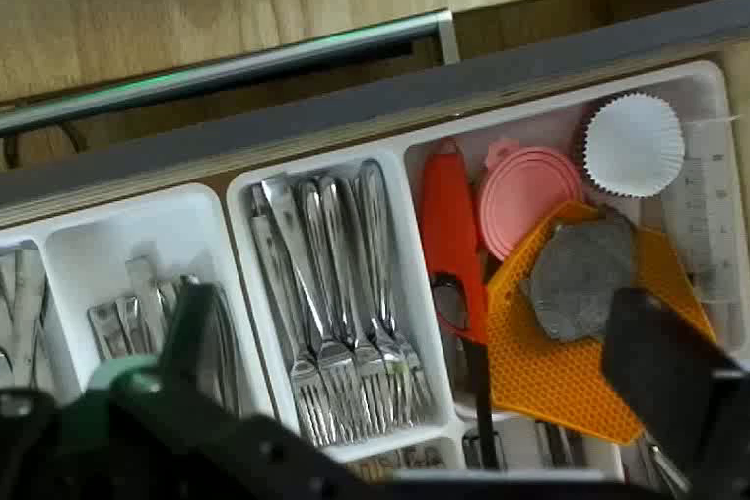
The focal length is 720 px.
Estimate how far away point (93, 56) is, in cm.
47.9
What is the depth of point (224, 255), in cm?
50.0
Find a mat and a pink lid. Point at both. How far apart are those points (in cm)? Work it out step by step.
Mat: at (559, 389), depth ≈ 54.1 cm
Pink lid: at (531, 192), depth ≈ 54.0 cm
Offset in the image plane ≈ 14.8 cm
Depth offset = 54.1 − 54.0 = 0.1 cm
Distance = √(offset in the image plane² + depth offset²) = √(14.8² + 0.1²) = 14.8 cm
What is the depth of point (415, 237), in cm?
51.5
